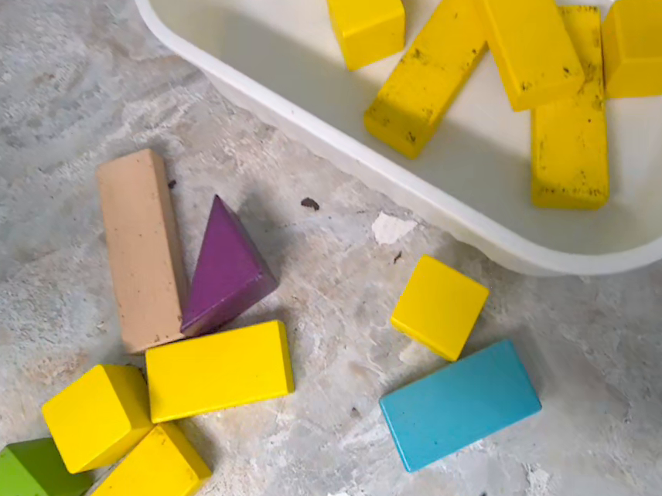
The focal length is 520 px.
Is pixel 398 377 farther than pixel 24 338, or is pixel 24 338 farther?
pixel 24 338

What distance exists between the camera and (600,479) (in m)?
0.212

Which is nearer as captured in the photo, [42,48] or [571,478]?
[571,478]

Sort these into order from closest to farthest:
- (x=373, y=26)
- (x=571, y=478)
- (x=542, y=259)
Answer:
1. (x=542, y=259)
2. (x=571, y=478)
3. (x=373, y=26)

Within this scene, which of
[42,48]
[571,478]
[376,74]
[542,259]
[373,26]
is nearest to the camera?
[542,259]

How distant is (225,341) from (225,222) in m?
0.048

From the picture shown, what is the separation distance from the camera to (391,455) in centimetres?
22.4

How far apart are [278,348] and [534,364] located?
0.111m

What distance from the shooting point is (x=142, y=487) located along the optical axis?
0.719 ft

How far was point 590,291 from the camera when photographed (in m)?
0.230

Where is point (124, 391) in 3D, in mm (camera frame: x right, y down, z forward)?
(-85, 56, 219)

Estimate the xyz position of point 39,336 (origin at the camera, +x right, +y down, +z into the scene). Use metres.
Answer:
(-0.141, 0.040, 0.256)

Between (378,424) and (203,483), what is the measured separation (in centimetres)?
7.7

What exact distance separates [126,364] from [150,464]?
0.048 m

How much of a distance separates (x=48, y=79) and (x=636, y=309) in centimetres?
31.7

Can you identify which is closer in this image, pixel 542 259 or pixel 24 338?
pixel 542 259

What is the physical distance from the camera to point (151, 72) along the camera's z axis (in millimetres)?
284

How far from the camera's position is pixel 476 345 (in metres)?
0.230

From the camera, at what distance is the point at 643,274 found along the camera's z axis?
0.229 metres

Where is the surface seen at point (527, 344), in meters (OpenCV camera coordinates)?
(0.086, 0.040, 0.228)

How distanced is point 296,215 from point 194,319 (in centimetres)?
6.9

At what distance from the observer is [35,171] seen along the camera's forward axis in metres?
0.278

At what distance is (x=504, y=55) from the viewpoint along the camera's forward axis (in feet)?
0.739
